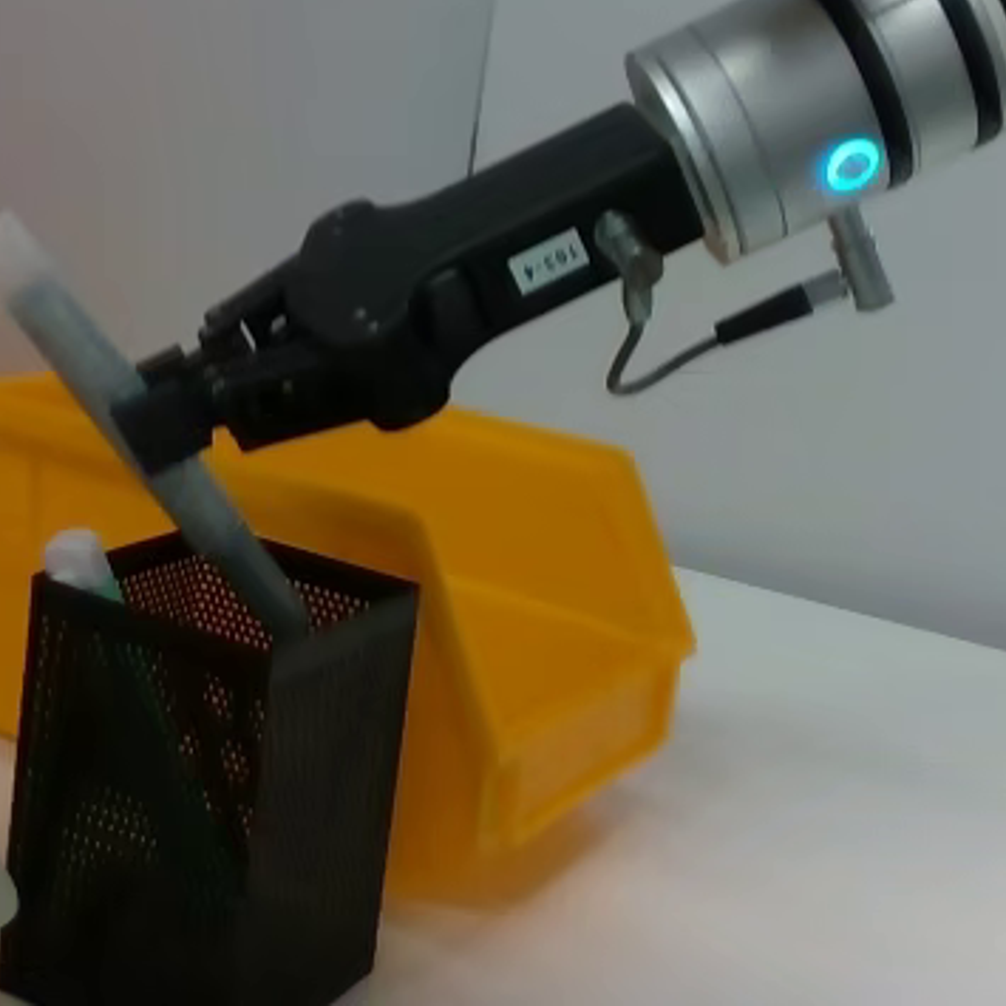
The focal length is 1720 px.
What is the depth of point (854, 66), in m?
0.41
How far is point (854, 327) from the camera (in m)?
0.89
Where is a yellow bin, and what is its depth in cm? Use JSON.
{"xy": [559, 639], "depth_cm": 60.1}
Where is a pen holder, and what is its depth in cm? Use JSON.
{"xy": [205, 772], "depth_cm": 40.2}
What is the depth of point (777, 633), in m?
0.81
